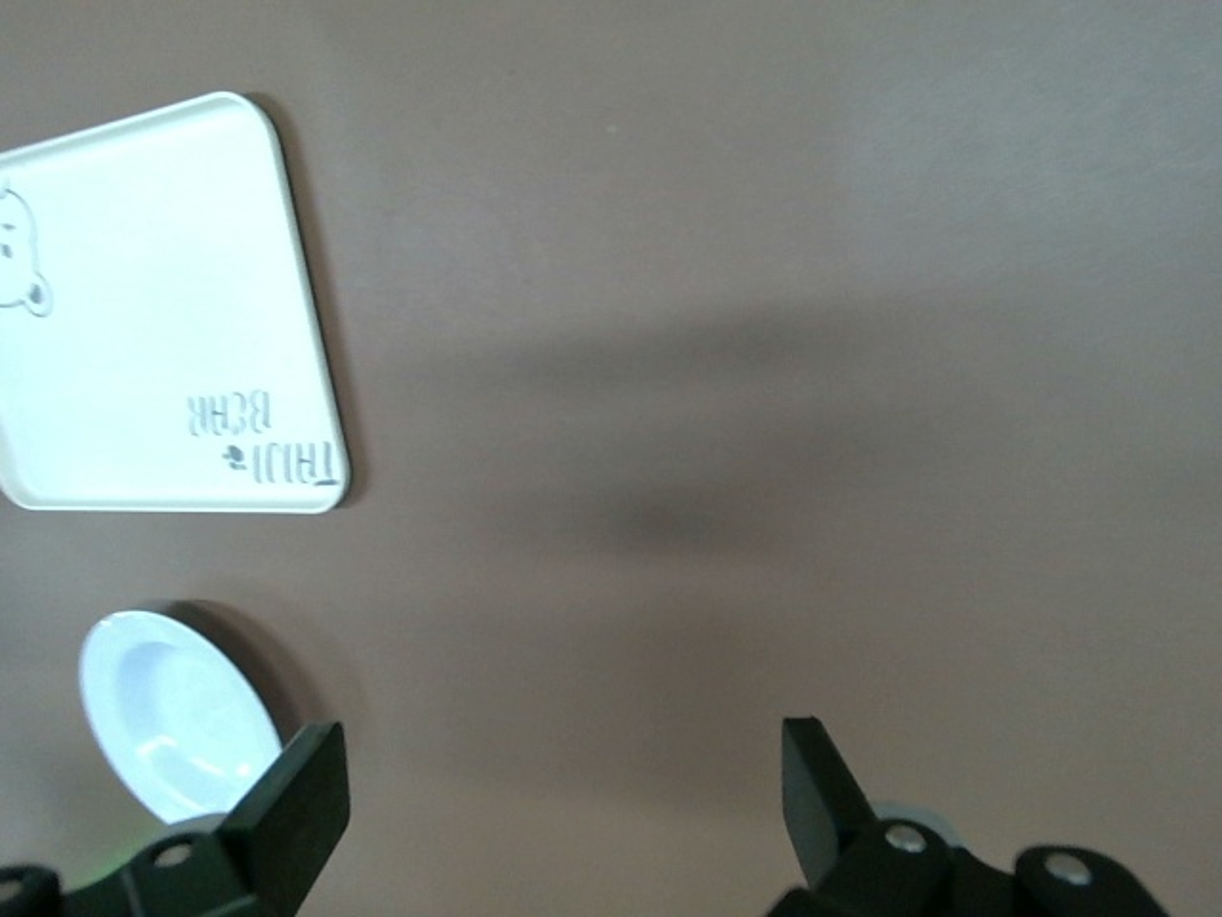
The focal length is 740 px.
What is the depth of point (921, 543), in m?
0.370
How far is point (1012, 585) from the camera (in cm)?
35.9
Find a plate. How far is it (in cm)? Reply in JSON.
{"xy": [180, 725], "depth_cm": 63.8}
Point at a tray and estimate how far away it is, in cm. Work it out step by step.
Position in the image: (167, 383)
Endpoints: (174, 106), (174, 511)
Apparent span = 511 - 106 = 405 px
Actual span ≈ 29.0 cm
Distance = focal length · actual span / apparent span = 740 · 29.0 / 405 = 53.0 cm
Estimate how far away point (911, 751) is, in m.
0.402
